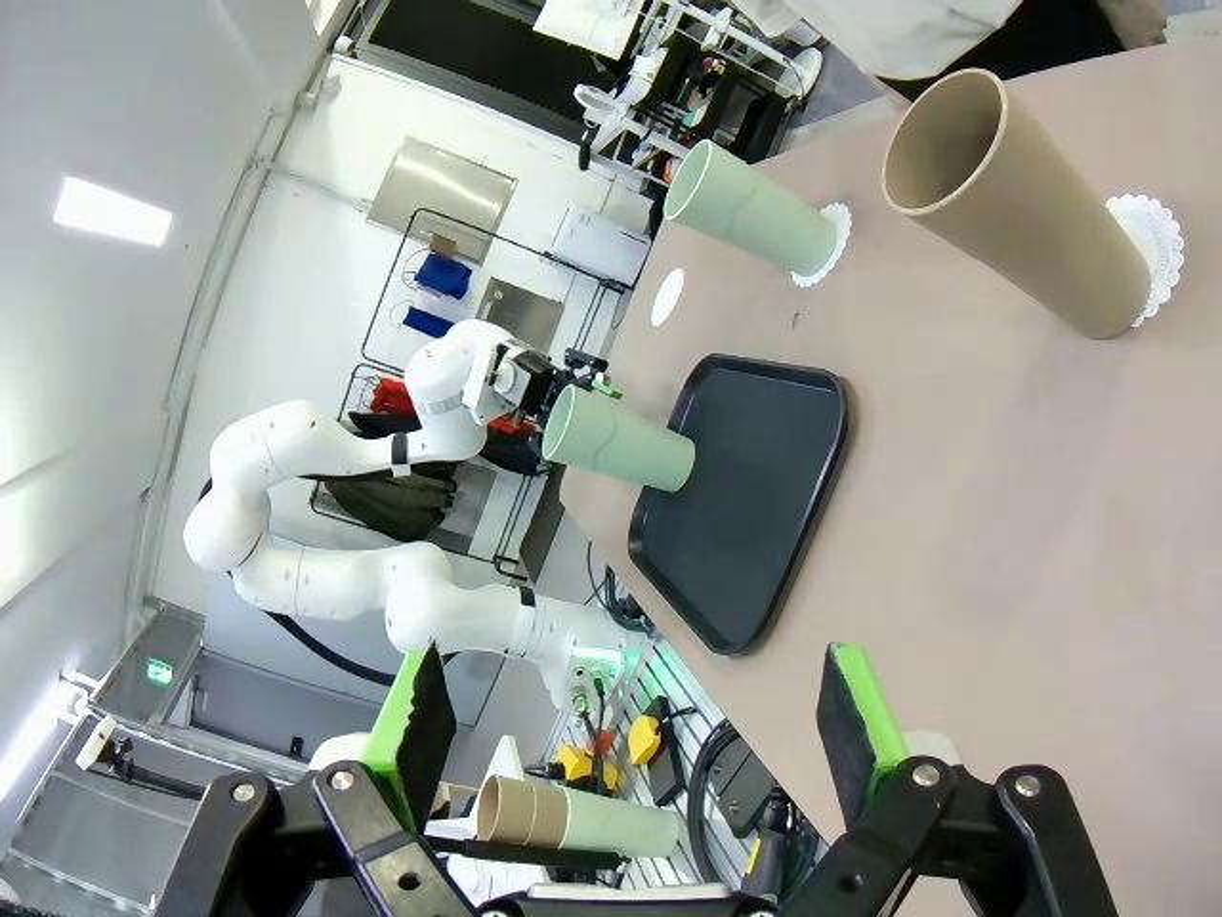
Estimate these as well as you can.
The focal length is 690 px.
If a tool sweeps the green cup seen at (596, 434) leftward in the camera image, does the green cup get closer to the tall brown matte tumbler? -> no
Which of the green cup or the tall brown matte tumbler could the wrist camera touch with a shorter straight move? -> the tall brown matte tumbler
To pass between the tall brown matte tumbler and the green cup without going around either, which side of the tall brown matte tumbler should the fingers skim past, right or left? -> left
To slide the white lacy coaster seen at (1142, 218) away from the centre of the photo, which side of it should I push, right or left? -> left
